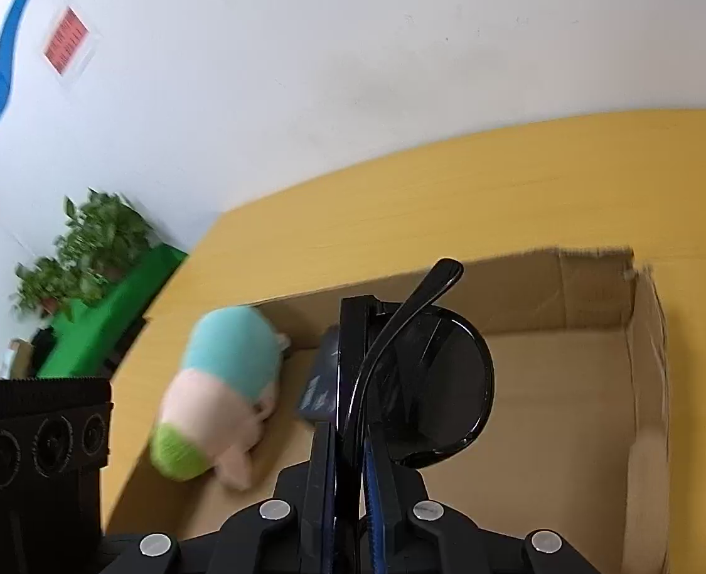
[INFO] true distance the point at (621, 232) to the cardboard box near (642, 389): 219 mm
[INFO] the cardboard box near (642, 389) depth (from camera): 198 mm
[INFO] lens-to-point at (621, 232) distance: 346 mm
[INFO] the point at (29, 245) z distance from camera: 1770 mm
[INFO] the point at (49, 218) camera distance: 1436 mm
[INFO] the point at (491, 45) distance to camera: 535 mm
